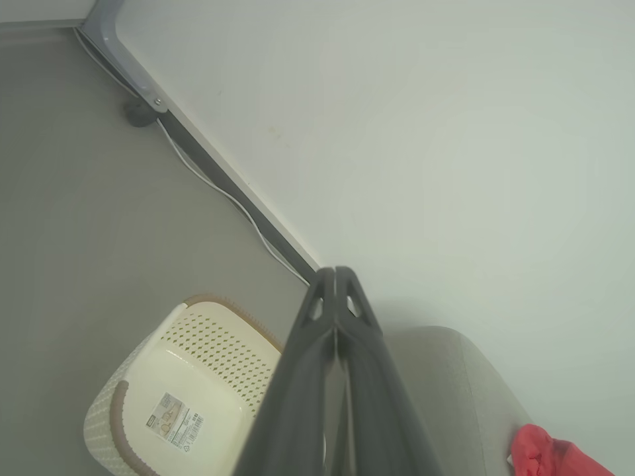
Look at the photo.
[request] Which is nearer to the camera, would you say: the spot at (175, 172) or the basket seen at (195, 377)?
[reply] The basket seen at (195, 377).
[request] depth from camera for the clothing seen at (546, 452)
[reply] Around 53.9 centimeters.
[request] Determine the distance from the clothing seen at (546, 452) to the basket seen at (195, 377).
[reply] Around 66.2 centimeters.
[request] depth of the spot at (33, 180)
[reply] Around 53.3 centimeters.
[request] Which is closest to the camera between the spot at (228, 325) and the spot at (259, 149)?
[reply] The spot at (228, 325).
